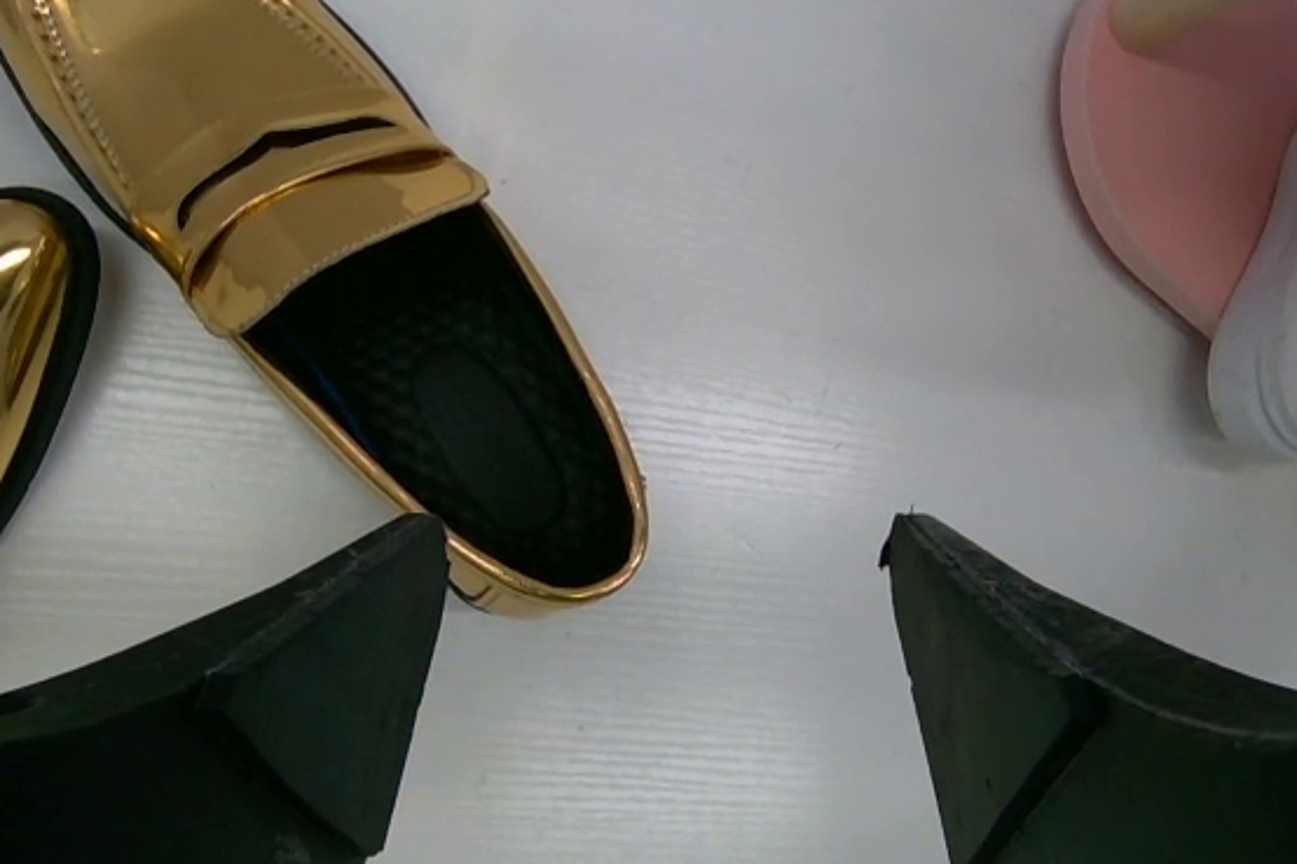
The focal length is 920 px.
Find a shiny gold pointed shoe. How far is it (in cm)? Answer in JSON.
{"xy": [223, 115], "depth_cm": 24.3}
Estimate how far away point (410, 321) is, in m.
0.290
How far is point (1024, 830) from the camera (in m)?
0.090
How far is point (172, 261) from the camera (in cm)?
23.6
